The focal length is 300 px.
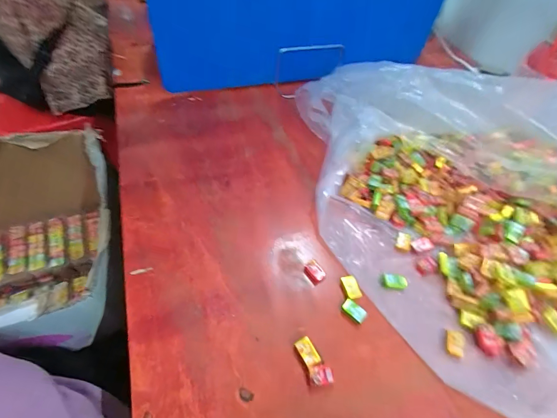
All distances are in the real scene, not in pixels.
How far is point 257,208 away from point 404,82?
26.4cm

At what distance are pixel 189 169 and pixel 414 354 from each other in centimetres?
39.2

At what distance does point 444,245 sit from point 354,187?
5.68 inches

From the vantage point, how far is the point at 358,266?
1.311 ft

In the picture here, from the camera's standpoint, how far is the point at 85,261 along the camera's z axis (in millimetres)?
655

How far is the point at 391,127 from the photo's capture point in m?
0.45

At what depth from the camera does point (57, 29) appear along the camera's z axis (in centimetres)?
66.7

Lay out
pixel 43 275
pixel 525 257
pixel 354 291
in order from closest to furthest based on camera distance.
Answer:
pixel 354 291 → pixel 525 257 → pixel 43 275

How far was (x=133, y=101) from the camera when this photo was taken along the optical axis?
0.55 metres

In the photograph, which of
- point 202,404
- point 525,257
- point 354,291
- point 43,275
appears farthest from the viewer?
point 43,275

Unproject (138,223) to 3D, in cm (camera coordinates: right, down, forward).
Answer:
(-18.1, 1.9, 39.4)

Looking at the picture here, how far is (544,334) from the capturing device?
34.6 cm

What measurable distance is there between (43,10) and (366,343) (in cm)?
87.1

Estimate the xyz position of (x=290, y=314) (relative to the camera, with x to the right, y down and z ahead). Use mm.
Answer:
(13, 119, 344)

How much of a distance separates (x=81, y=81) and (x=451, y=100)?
2.686 ft

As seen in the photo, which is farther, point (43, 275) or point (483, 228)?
point (43, 275)

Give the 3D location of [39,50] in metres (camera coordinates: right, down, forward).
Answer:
(-0.539, -0.357, 0.686)

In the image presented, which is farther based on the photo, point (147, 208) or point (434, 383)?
point (147, 208)

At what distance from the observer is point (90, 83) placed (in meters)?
0.76

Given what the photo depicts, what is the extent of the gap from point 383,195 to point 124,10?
92.2cm

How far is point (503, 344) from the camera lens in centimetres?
34.1

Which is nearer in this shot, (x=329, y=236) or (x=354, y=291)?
(x=354, y=291)

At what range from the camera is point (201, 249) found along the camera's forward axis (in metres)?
0.39
